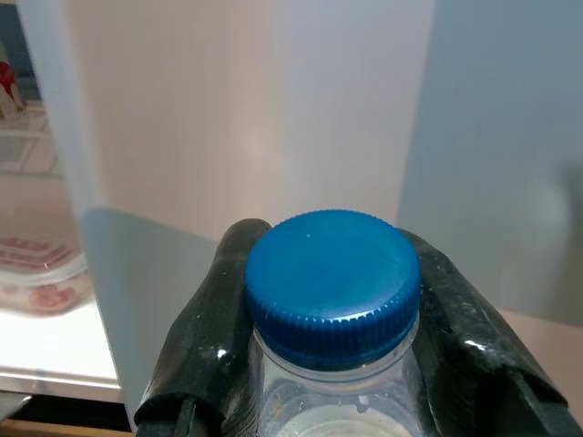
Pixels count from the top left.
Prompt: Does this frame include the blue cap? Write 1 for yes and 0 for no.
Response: 1

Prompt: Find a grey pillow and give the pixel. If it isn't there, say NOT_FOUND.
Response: NOT_FOUND

